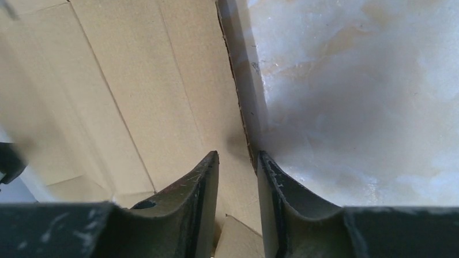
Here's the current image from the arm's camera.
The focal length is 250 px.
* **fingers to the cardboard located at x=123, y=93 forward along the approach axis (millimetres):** 52
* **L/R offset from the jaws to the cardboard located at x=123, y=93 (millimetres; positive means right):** -84
